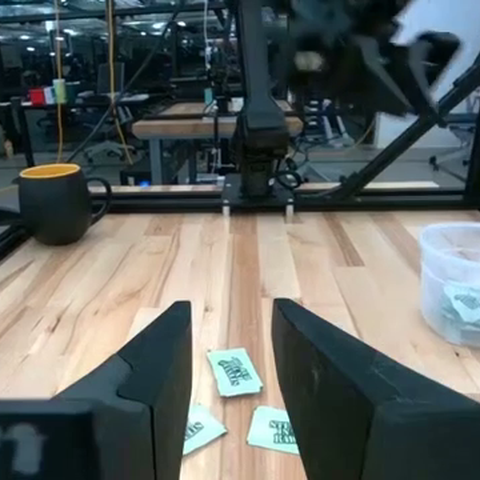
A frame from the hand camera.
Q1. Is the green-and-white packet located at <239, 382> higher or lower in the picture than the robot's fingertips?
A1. lower

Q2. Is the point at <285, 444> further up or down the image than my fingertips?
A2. down

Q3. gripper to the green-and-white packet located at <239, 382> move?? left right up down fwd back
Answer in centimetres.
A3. 2.3 to the right, 16.9 down and 19.4 forward

